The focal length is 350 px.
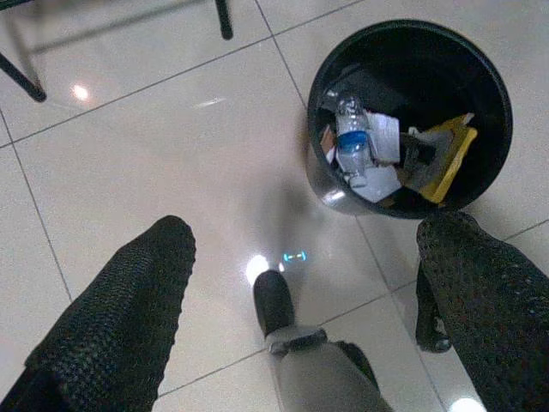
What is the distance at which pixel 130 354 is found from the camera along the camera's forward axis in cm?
6.2

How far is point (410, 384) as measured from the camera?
2.072 ft

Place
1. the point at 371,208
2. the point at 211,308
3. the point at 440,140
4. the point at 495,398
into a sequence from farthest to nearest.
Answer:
the point at 211,308
the point at 440,140
the point at 371,208
the point at 495,398

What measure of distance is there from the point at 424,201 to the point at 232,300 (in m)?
0.374

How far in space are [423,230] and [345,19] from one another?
69.8 centimetres

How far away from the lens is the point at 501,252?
0.074 m

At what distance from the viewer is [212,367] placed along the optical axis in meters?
0.628

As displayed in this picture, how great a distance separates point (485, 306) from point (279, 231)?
0.584m

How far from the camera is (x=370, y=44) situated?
452 mm

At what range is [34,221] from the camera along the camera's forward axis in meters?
0.651

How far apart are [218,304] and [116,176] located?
1.018ft

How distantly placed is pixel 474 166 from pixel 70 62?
2.415 feet

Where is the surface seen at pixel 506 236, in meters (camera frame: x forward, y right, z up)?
(0.663, 0.440, -0.059)

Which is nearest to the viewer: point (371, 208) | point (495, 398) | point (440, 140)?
point (495, 398)

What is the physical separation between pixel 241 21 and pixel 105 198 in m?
0.434

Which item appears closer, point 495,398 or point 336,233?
point 495,398

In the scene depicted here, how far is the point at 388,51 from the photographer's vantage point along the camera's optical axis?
0.480m

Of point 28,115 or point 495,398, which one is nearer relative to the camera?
point 495,398

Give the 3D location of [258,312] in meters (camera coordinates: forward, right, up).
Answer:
(0.623, -0.034, -0.190)

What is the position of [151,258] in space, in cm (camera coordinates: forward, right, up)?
(7.4, -2.7, -1.1)

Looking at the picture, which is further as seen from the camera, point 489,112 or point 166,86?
point 166,86

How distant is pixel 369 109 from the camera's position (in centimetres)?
62.0

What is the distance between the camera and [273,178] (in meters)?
0.659
